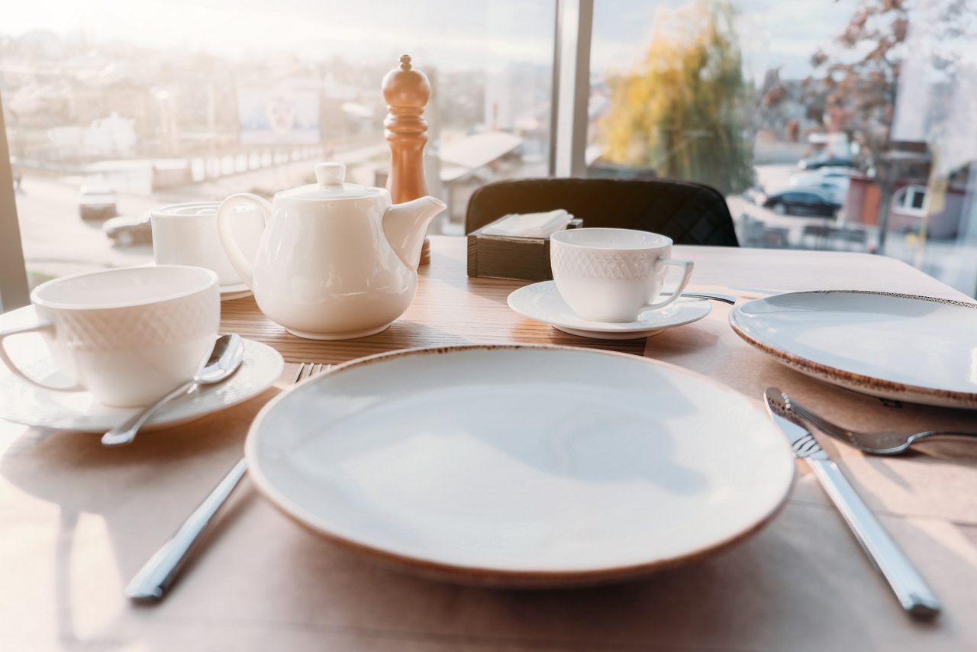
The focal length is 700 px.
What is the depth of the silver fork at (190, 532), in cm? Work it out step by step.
Edge pixels: (316, 364), (135, 603)
Actual size ≈ 13.3 cm
Size in the image = √((316 - 135)² + (603 - 364)²) = 300 px
Depth = focal length · actual size / size in the image = 700 · 13.3 / 300 = 31.0 cm
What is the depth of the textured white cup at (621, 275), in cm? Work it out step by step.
Edge pixels: (551, 268), (693, 268)
Actual size ≈ 12.7 cm
Size in the image = 693 - 551 = 142 px
Depth = focal length · actual size / size in the image = 700 · 12.7 / 142 = 62.6 cm
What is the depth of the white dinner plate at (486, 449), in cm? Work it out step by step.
Edge pixels: (247, 463), (797, 467)
Actual size ≈ 28.1 cm
Size in the image = √((797 - 247)² + (467 - 463)²) = 550 px
Depth = focal length · actual size / size in the image = 700 · 28.1 / 550 = 35.8 cm
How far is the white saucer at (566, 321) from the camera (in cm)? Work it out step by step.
Edge pixels: (508, 295), (700, 319)
Actual size ≈ 17.8 cm
Size in the image = √((700 - 508)² + (319 - 295)²) = 193 px
Depth = focal length · actual size / size in the image = 700 · 17.8 / 193 = 64.6 cm
